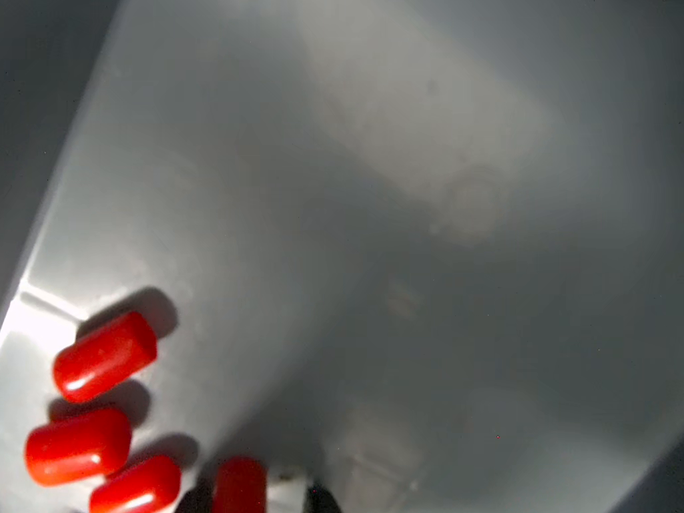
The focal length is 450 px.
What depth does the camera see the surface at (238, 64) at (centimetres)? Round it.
7
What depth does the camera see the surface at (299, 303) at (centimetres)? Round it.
8
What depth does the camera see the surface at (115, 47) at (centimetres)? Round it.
7
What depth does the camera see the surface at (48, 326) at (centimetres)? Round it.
7
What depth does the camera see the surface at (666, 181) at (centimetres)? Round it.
9
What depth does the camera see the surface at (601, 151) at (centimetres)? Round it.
9
